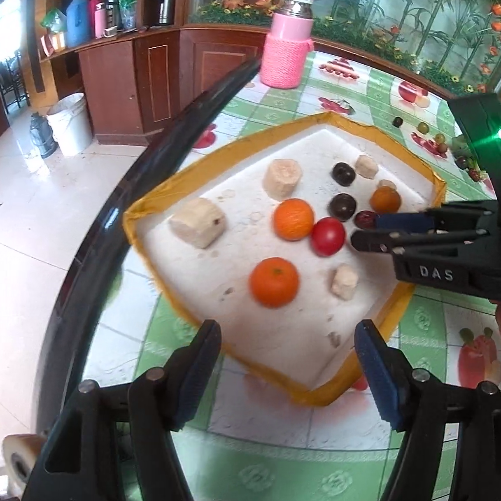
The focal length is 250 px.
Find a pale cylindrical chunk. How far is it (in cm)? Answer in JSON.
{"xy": [282, 177], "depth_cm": 20.9}
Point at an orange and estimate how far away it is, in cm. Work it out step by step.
Position in the image: (273, 279)
Endpoints: (248, 282), (299, 282)
Apparent span = 299 − 248 = 51 px
True span ≈ 3.4 cm
Depth = focal length × true span / apparent span = 250 × 3.4 / 51 = 16.7 cm
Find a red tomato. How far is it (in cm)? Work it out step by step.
Position in the image: (328, 235)
Endpoints: (327, 217), (327, 256)
Apparent span = 256 − 217 = 39 px
True span ≈ 3.1 cm
Depth = focal length × true span / apparent span = 250 × 3.1 / 39 = 19.9 cm
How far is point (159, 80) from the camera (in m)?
0.982
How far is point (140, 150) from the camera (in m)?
1.247
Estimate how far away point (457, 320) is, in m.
0.210
